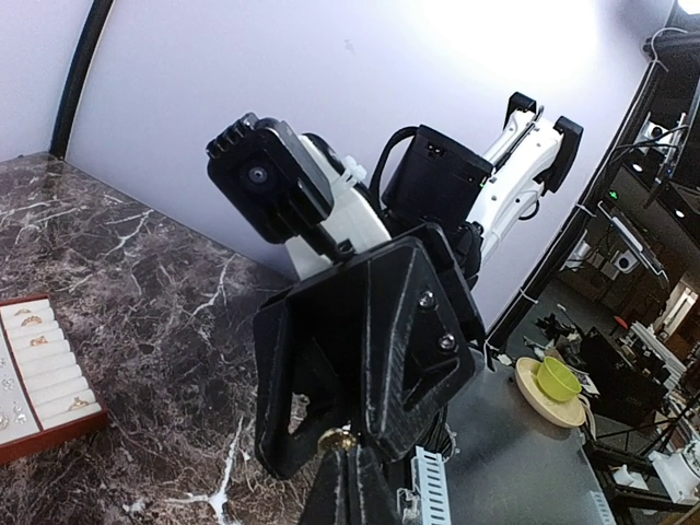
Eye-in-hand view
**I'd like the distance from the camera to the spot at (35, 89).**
0.491 metres

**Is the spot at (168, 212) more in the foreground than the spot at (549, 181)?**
no

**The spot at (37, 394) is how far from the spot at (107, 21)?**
0.716 metres

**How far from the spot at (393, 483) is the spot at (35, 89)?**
0.860 metres

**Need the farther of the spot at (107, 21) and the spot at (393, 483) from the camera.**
the spot at (107, 21)

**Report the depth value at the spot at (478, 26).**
0.514 metres

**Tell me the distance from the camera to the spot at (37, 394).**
0.219 metres

